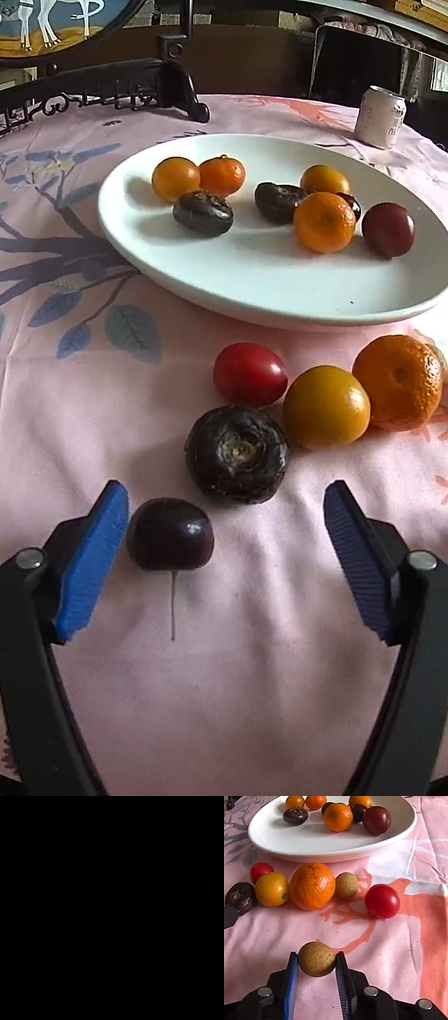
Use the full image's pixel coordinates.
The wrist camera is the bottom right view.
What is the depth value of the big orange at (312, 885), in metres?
0.15 m
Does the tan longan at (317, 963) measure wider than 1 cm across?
yes
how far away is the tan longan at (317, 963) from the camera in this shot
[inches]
4 in
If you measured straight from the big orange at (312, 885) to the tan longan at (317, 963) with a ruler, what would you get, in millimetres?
70 mm
